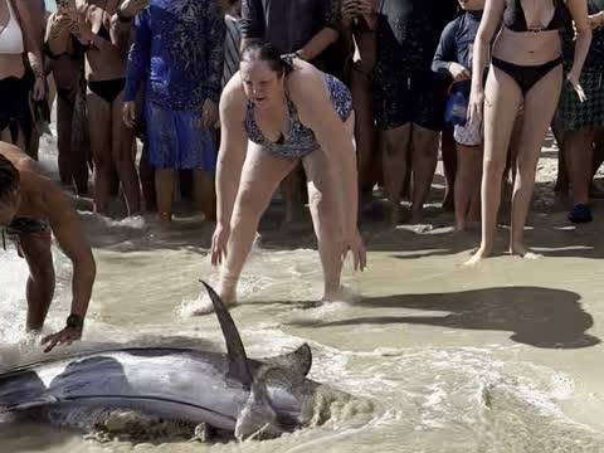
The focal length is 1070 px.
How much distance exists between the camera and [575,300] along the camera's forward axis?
576 centimetres

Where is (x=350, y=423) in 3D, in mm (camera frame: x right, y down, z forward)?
(187, 759, 4127)

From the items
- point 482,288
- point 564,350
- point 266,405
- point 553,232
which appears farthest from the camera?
point 553,232

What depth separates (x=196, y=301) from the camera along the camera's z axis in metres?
6.03

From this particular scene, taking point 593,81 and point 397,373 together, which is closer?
point 397,373

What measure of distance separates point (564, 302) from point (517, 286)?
41cm

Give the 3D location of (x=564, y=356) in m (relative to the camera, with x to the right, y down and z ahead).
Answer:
(1.20, 0.59, 4.90)

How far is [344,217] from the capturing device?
5.66 m

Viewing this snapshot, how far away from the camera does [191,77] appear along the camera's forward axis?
7509 millimetres

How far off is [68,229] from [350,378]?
1.39 meters

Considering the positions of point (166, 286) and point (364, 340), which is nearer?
point (364, 340)

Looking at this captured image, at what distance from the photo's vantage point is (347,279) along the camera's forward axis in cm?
647

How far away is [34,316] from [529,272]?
9.40 feet

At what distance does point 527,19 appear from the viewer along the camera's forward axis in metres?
6.34

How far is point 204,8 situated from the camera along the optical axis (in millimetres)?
7455

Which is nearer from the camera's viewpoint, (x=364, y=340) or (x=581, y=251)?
(x=364, y=340)

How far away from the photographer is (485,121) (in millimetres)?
6542

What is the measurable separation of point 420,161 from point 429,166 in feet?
0.26

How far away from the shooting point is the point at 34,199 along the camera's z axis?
455 cm

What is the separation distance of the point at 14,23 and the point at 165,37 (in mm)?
1044

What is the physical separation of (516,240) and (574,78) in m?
1.07

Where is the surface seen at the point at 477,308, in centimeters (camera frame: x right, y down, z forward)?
(94, 44, 574)

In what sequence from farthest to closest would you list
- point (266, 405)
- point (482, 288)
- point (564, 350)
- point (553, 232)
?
point (553, 232) → point (482, 288) → point (564, 350) → point (266, 405)
